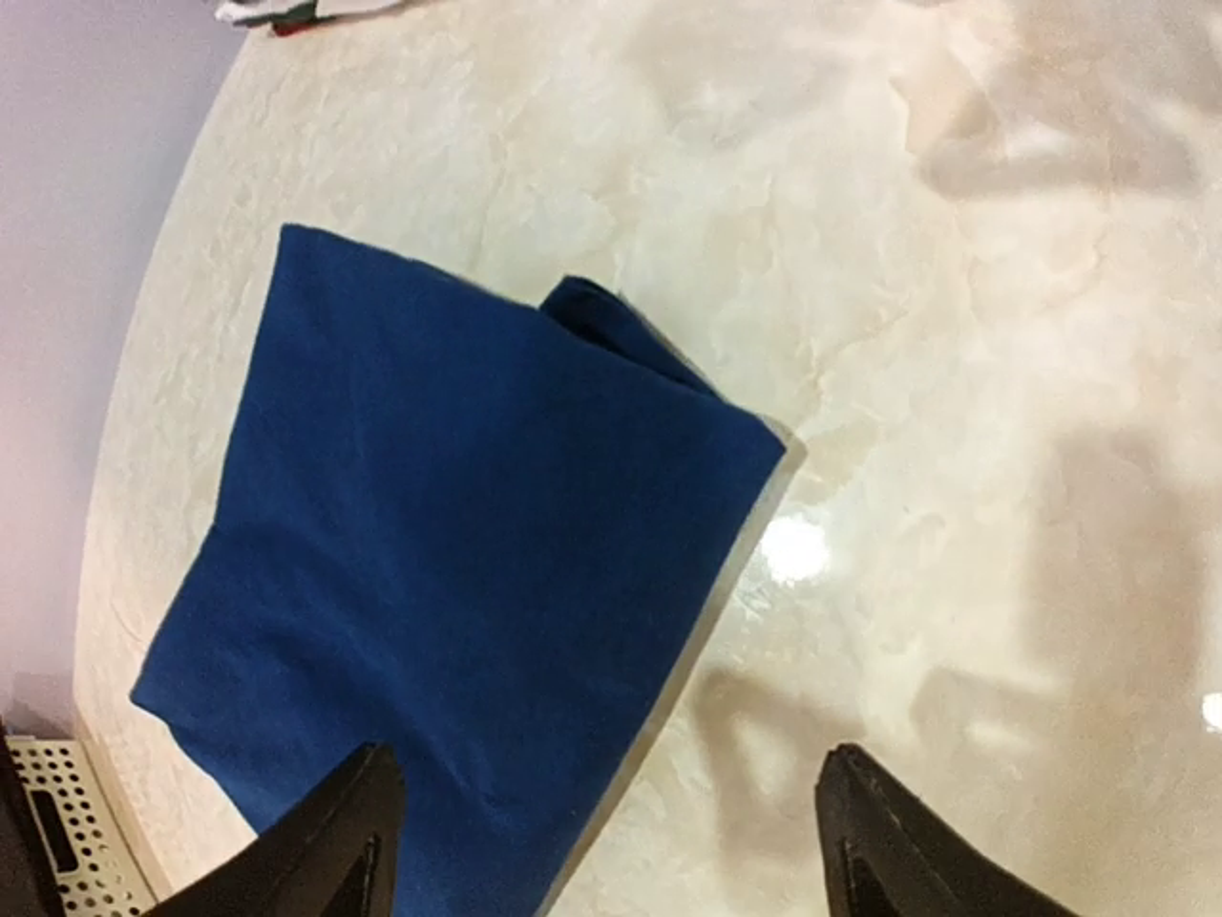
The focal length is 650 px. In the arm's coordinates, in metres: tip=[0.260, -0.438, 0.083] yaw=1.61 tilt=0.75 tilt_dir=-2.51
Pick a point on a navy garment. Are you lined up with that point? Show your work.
Navy garment: at (485, 501)
Spot straight below the gripper: (747, 693)
Gap right in the picture ≈ -0.060 m
Gap up in the picture ≈ 0.050 m
Picture right, in the arm's axes = (cos(yaw), sin(yaw)) = (cos(1.61), sin(1.61)) = (-0.039, 0.999)
Picture up, in the arm's axes = (-sin(yaw), cos(yaw)) = (-0.999, -0.039)
Move = gap right * picture right + gap up * picture up = -0.060 * (-0.039, 0.999) + 0.050 * (-0.999, -0.039) = (-0.048, -0.062) m
Target = tip + move = (0.260, -0.438) + (-0.048, -0.062) = (0.212, -0.500) m
Distance to move = sqrt((-0.048)^2 + (-0.062)^2) = 0.078 m
Lined up (within 0.02 m)? 0.078 >= 0.02, so no
